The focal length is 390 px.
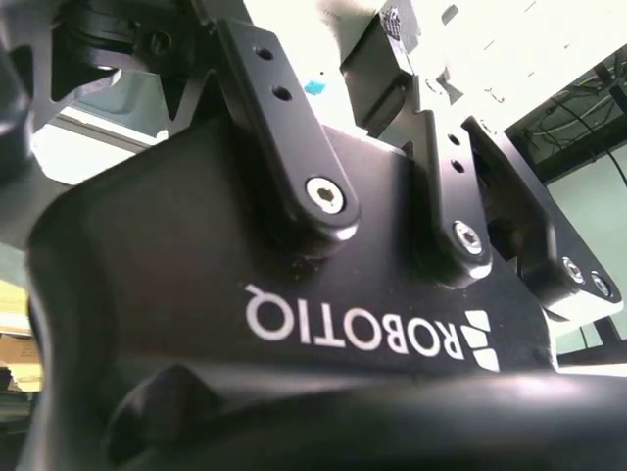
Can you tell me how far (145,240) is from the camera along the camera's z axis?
0.064m

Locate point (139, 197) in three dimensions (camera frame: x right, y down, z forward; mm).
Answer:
(-30, -6, 68)

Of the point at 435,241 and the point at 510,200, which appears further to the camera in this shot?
the point at 510,200

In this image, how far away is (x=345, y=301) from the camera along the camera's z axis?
7.4 cm

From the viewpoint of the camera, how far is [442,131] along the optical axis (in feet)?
0.370

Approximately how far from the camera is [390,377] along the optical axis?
0.229ft

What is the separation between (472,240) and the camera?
3.52 inches

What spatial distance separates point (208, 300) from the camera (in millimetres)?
63

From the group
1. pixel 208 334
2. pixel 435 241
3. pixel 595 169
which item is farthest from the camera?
pixel 595 169

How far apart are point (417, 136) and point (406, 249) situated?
1.66 inches

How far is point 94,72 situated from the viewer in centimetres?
11.4

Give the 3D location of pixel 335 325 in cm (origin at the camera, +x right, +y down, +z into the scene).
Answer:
(0.4, 1.7, 7.1)

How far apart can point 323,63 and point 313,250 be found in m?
0.113

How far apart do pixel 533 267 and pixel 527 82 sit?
372 millimetres

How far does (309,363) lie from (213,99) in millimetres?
68

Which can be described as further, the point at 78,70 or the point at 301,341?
the point at 78,70

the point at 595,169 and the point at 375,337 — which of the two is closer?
the point at 375,337

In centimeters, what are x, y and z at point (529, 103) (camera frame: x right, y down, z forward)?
(24.1, -14.4, 42.3)

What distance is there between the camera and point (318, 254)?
0.074 meters

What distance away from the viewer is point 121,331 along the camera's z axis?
0.180 feet

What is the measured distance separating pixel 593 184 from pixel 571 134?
10.96 inches

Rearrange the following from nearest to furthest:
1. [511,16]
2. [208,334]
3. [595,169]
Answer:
1. [208,334]
2. [511,16]
3. [595,169]

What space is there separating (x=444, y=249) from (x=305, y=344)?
39 mm
